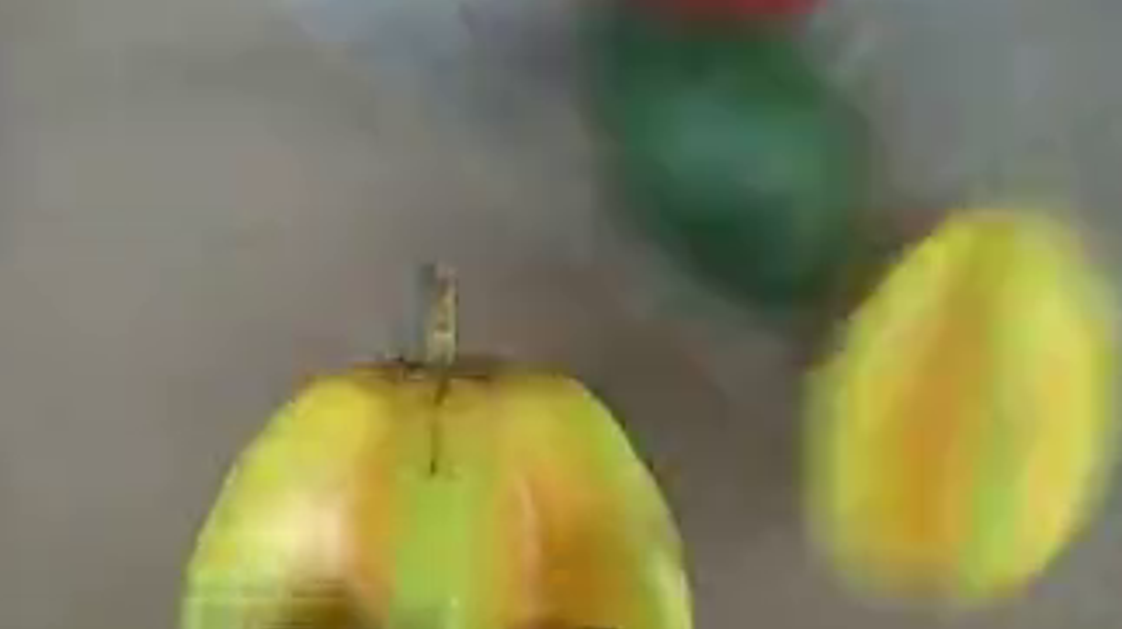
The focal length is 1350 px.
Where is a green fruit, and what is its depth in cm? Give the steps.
Position in the image: (734, 151)
Edge pixels: (606, 145), (864, 182)
Size in the image = √((864 - 606)² + (182 - 145)²) = 261 px
Physical size ≈ 6.3 cm
Depth = focal length × physical size / size in the image = 1350 × 6.3 / 261 = 32.6 cm
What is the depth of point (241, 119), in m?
0.398
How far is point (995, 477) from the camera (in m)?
0.323
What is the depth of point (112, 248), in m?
0.411
